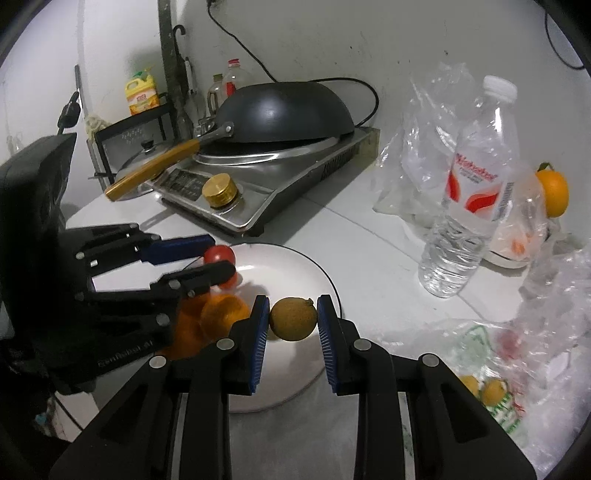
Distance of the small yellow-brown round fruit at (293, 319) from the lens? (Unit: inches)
4.4in

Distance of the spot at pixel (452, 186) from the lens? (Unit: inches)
6.2in

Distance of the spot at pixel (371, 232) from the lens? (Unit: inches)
12.1in

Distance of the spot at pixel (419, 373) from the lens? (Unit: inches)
2.4in

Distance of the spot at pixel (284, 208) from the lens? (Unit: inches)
13.7in

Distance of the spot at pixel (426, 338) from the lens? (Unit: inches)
6.1in

